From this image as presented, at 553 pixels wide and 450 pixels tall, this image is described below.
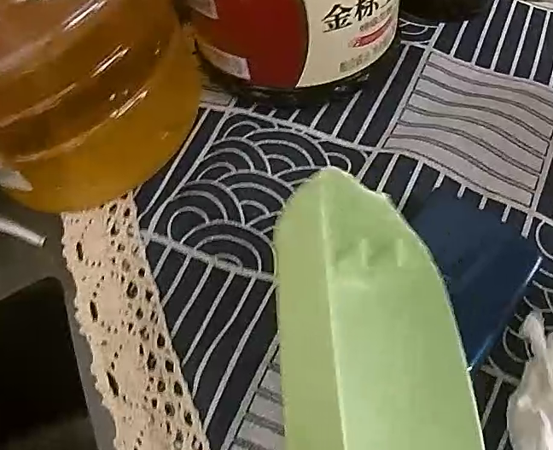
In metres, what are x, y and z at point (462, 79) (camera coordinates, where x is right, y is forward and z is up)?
(0.091, 0.247, 0.076)

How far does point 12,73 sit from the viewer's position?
15.8cm

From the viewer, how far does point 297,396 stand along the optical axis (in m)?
0.105

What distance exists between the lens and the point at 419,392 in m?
0.136

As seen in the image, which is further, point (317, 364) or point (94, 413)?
point (94, 413)

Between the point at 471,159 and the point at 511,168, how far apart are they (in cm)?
1.9

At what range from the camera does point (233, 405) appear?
188mm

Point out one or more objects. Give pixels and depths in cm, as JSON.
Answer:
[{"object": "dark blue box", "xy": [480, 266], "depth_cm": 18.2}]

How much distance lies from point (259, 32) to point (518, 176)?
12.7cm

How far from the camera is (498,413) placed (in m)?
0.175

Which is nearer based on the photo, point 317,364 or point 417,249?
point 317,364

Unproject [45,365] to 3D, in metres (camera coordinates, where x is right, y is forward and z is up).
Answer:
(-0.129, 0.264, -0.072)

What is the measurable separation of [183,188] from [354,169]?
0.075 metres

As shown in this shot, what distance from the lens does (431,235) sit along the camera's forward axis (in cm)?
19.0

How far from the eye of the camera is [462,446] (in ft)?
0.442

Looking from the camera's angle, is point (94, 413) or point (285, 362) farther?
point (94, 413)

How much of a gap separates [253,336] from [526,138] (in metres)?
0.155

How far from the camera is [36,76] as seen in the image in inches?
6.45
